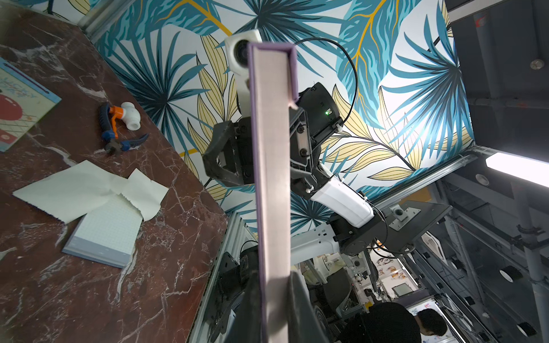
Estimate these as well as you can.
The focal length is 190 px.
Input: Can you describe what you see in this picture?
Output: A tilted view shows a dark marbled tabletop with papers and a small blue and orange item on it, robot equipment beside it, and a wall with a colourful leaf pattern under a dark ceiling.
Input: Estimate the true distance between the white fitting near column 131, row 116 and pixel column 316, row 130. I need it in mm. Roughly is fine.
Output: Roughly 497 mm in a straight line.
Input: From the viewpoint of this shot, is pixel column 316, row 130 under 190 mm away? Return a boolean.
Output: false
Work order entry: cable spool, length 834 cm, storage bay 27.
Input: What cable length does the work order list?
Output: The work order lists a cable length of 834 cm.
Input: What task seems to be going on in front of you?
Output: Handling items on a tabletop
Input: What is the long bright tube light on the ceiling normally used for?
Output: Lighting the room
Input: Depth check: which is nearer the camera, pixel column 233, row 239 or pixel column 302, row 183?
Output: The nearer one is pixel column 302, row 183.
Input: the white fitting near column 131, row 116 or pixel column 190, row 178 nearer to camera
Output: It's the white fitting near column 131, row 116.
